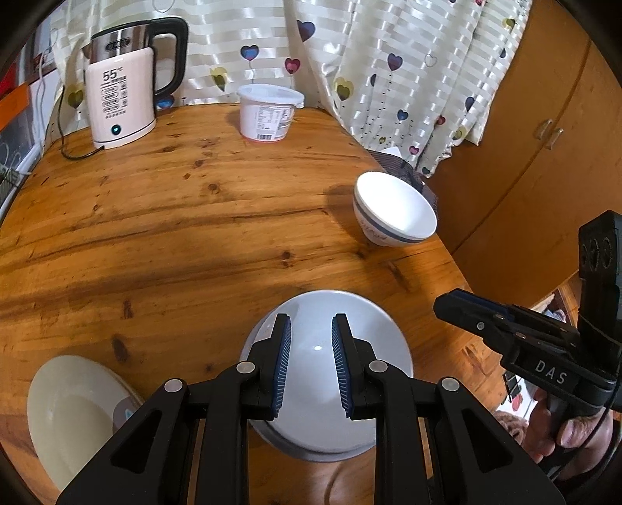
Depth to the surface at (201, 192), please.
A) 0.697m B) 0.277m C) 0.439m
B)
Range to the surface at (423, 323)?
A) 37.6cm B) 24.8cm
B)
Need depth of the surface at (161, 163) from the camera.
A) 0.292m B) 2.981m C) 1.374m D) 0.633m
A)
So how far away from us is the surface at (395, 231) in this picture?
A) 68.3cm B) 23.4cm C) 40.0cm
B)
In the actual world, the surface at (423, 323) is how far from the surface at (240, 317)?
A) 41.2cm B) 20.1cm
B)
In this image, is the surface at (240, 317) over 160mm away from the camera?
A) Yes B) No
A)
